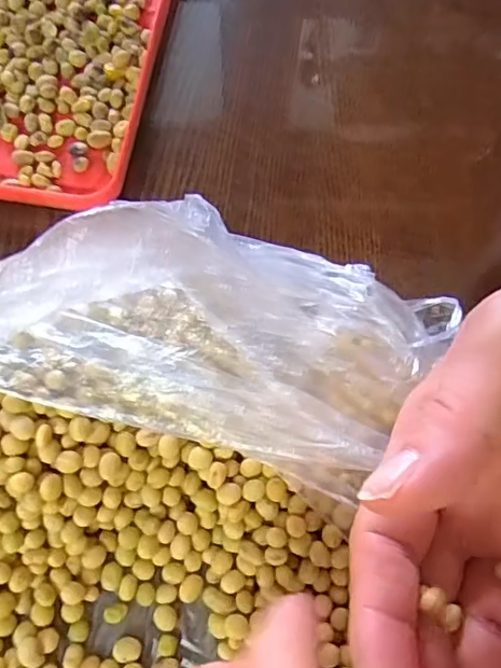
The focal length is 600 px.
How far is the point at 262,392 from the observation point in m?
0.192

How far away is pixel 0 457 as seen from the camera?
0.195 metres

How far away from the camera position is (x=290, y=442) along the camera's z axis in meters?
0.193

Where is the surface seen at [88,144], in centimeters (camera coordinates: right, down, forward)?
(-7.1, -8.3, 26.1)

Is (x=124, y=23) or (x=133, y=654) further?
(x=124, y=23)

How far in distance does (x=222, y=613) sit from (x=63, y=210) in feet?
0.567

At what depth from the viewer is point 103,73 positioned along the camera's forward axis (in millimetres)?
273

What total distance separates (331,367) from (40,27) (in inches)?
8.50

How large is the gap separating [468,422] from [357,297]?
73mm

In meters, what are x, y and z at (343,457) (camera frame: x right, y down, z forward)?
(0.030, 0.040, 0.195)

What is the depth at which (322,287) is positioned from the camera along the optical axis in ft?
0.666

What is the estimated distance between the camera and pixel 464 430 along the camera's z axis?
13.9 centimetres

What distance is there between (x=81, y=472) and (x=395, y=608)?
0.347 ft

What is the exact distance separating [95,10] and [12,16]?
0.038 metres

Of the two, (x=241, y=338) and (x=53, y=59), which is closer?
(x=241, y=338)

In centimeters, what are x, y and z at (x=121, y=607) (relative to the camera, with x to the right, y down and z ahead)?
(-4.4, 9.3, 20.7)

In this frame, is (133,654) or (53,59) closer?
(133,654)

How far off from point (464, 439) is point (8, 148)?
0.224 metres

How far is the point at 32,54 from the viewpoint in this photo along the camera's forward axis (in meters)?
0.274

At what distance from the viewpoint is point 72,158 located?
0.259 meters

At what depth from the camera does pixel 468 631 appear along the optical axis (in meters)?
0.164
